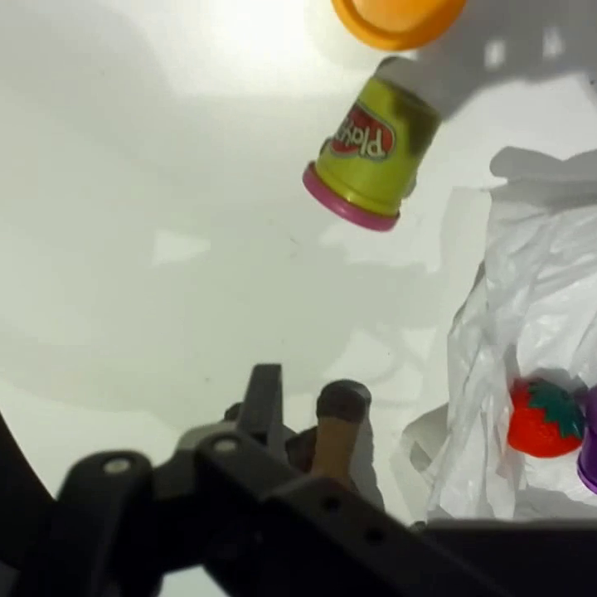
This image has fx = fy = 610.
Prompt: What's the end-to-end length of the pink-lidded yellow cup at x=357, y=179?
Response: I'd say 2.4 in.

Prompt: I need the width of the pink-lidded yellow cup at x=357, y=179.
Response: Looks like 1.6 in.

Prompt: To grasp the strawberry at x=546, y=429, what opening width is needed?
Response: Best guess: 1.6 in.

Prompt: How far off is the pink-lidded yellow cup at x=357, y=179 from whoever took this picture?
Response: Depth: 10.6 in.

Prompt: If you measured straight from the pink-lidded yellow cup at x=357, y=179 to the strawberry at x=546, y=429 with a ruler, what would you get?
Response: roughly 7.4 in

